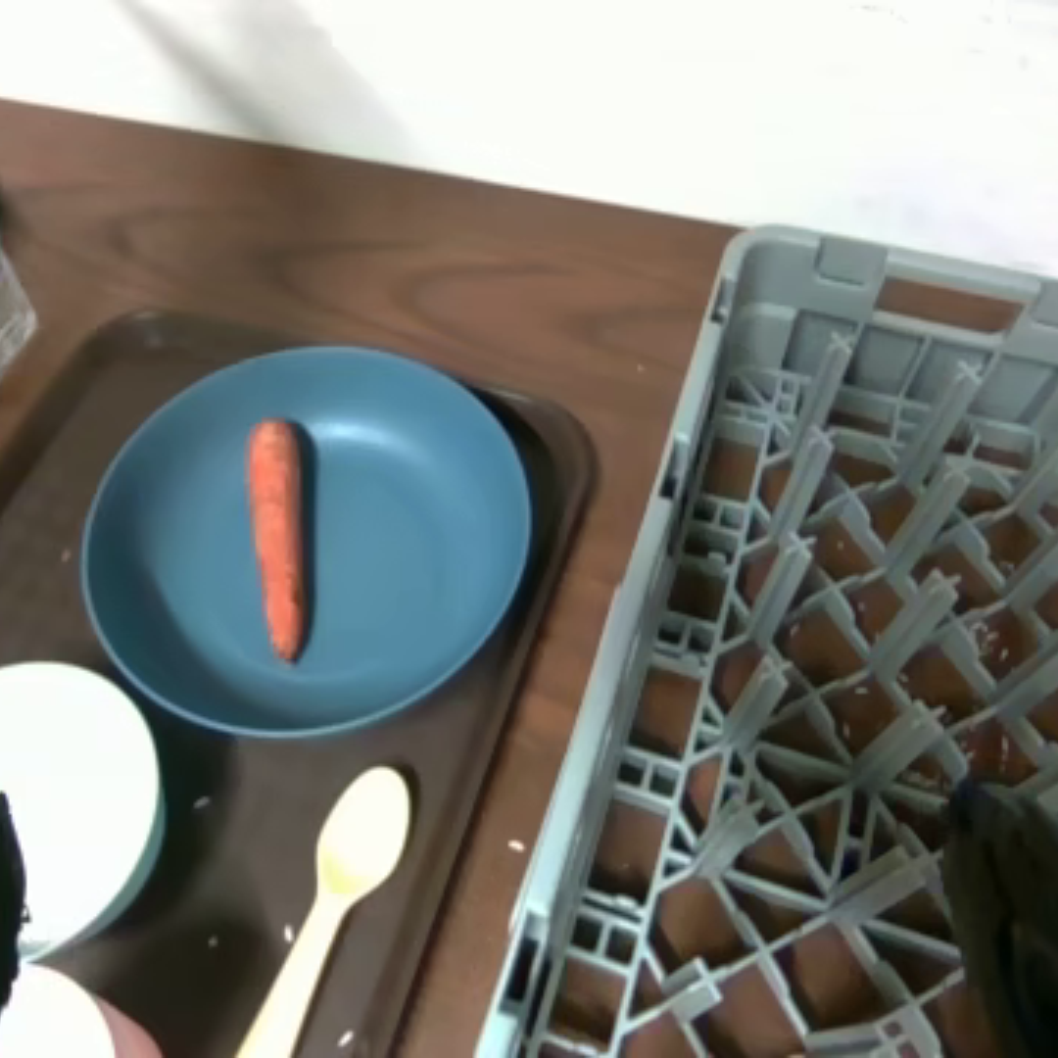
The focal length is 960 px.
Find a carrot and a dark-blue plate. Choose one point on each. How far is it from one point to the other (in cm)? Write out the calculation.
Carrot: pixel (274, 468), depth ≈ 47.4 cm
Dark-blue plate: pixel (418, 501), depth ≈ 48.5 cm
Difference across the image ≈ 7.3 cm
Depth difference = 48.5 - 47.4 = 1.1 cm
Distance = √(difference across the image² + depth difference²) = √(7.3² + 1.1²) = 7.4 cm
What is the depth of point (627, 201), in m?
0.596
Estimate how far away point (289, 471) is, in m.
0.477
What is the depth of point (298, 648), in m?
0.442
